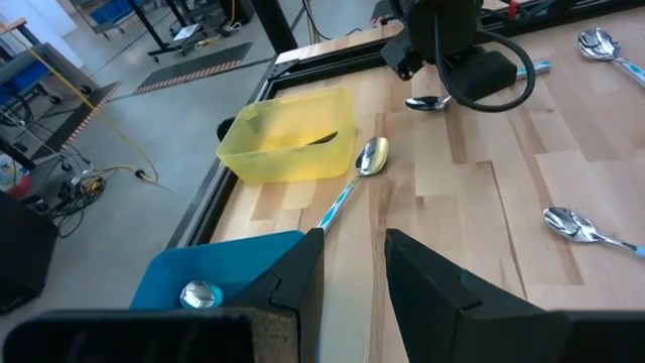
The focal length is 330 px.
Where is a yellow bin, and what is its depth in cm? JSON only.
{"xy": [265, 151], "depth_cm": 42.9}
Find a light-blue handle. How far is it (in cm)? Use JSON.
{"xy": [330, 216], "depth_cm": 38.3}
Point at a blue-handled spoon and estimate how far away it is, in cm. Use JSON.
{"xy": [373, 156], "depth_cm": 42.0}
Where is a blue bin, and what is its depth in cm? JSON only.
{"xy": [227, 263], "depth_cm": 35.7}
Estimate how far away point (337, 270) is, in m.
0.35
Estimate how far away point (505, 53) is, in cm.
50.3
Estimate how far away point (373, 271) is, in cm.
33.1
